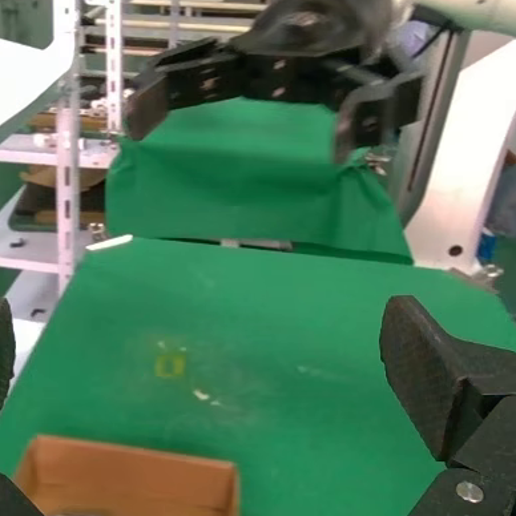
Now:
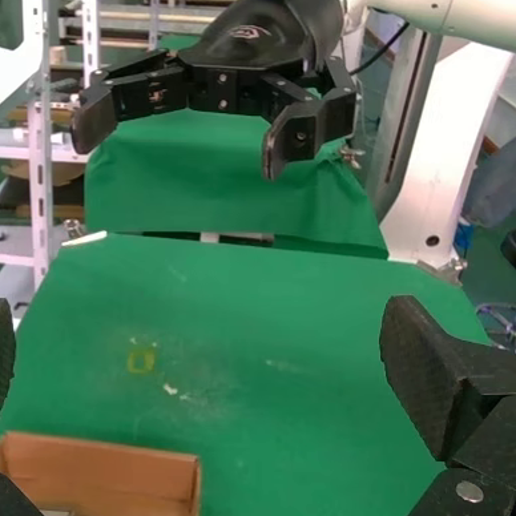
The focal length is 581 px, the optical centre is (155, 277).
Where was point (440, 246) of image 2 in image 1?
[463, 256]
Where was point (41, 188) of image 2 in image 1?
[68, 189]
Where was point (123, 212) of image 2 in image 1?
[145, 217]
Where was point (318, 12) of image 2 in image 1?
[372, 1]
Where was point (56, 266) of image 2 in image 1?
[81, 270]
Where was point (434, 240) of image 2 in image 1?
[456, 249]
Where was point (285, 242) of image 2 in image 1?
[308, 249]
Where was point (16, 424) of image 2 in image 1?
[45, 429]
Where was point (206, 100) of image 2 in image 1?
[260, 88]
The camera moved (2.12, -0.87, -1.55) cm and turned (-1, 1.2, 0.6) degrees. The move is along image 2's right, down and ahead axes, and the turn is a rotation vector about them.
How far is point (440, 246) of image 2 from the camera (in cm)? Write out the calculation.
Match in image 1: (463, 256)
Lens distortion: small
Corrected for the turn = (463, 256) rotated by (1, -1.2, -0.6) degrees = (448, 243)
Parallax in x = 448 − 440 = 8 px, too small to triangulate
Depth ≈ 209.3 cm
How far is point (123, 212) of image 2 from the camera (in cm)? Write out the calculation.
Match in image 1: (145, 217)
Lens distortion: small
Corrected for the turn = (145, 217) rotated by (1, -1.2, -0.6) degrees = (132, 207)
Parallax in x = 132 − 123 = 9 px, too small to triangulate
Depth ≈ 150.4 cm
